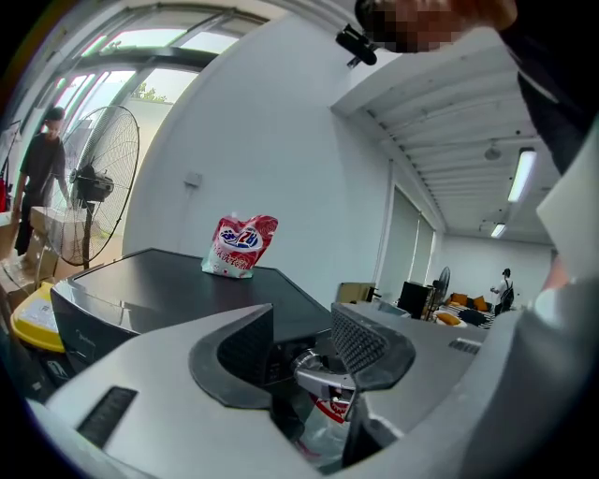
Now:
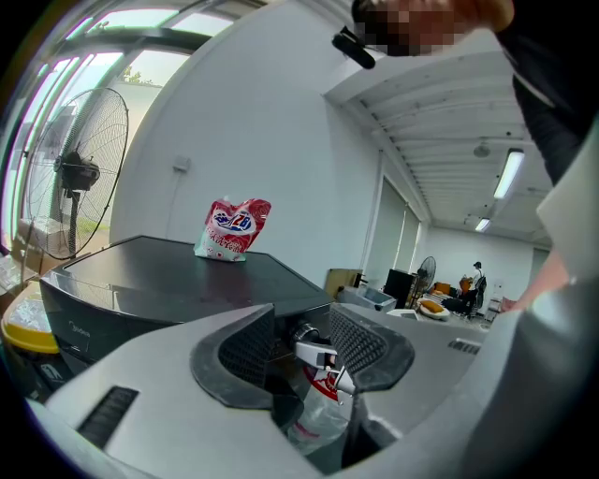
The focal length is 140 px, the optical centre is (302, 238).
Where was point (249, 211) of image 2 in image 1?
[256, 228]
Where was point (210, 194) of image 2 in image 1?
[219, 209]
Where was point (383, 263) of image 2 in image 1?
[397, 275]
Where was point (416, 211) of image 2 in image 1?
[429, 220]
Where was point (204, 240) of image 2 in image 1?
[211, 257]
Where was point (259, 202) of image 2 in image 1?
[266, 218]
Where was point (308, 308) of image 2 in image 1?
[311, 333]
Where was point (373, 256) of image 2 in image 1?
[387, 269]
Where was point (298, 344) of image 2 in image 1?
[299, 373]
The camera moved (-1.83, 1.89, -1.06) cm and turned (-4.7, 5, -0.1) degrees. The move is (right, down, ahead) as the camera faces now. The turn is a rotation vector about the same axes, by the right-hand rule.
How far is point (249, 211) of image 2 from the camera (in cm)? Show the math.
In image 1: (256, 228)
Lens distortion: small
Without the rotation = (256, 228) rotated by (4.7, -5, 0.1) degrees = (242, 216)
Parallax in x = 242 - 249 = -7 px, too small to triangulate
Depth ≈ 47.4 cm
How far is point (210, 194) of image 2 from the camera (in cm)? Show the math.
In image 1: (219, 209)
Lens distortion: too large to triangulate
Depth ≈ 74.1 cm
